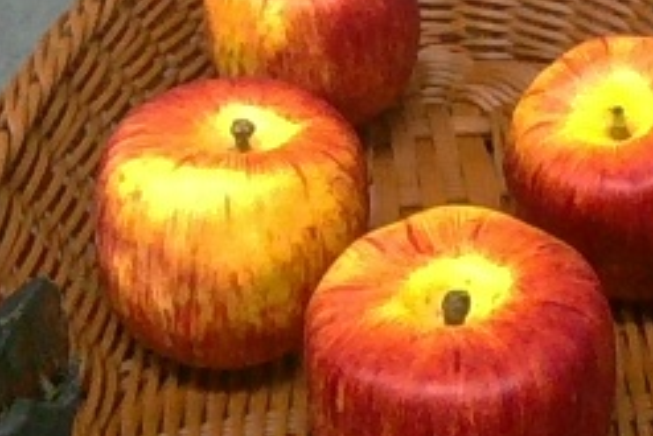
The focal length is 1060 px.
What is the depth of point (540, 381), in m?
0.200
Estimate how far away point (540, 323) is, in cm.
20.5
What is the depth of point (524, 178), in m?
0.285
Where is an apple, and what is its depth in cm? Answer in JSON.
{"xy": [458, 331], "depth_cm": 20.5}
